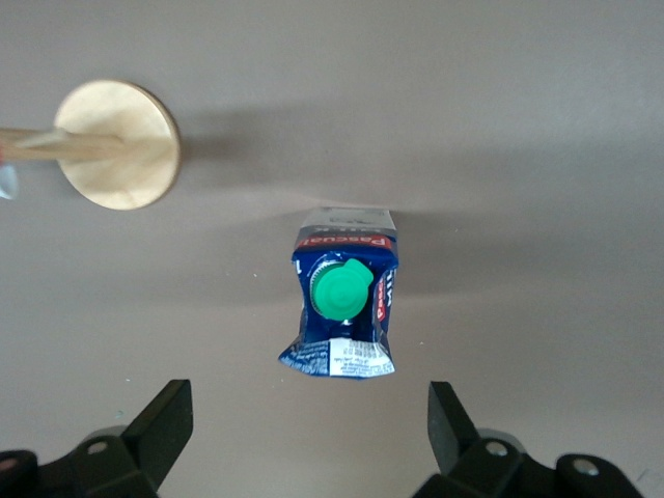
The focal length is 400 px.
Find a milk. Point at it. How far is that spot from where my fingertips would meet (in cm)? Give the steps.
Where the fingertips would meet: at (310, 405), depth ≈ 16.4 cm
Milk: at (342, 301), depth ≈ 22.2 cm
Forward = object depth − fingertip depth = 22.2 − 16.4 = 5.8 cm
Right of the fingertips ≈ 1.5 cm
Down from the fingertips ≈ -3.6 cm
Distance = √(forward² + right² + down²) = √(5.8² + 1.5² + (-3.6)²) = 7.0 cm
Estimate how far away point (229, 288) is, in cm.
43.6
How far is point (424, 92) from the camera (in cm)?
37.6
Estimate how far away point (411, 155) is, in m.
0.391
